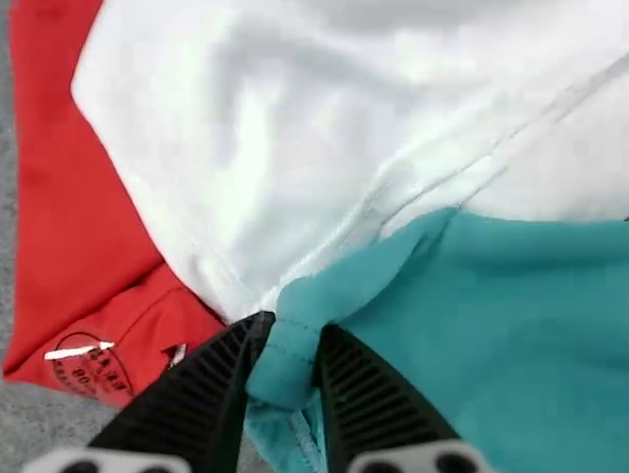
The surface at (x=12, y=260) has a depth from the camera of 17.9 centimeters.
By my estimate, the surface at (x=75, y=467) is 7.1 centimeters from the camera.
Of the pair the surface at (x=228, y=350) and the surface at (x=326, y=137), the one farther out is the surface at (x=326, y=137).
From the lens, the surface at (x=122, y=318) is about 14.7 centimeters away.
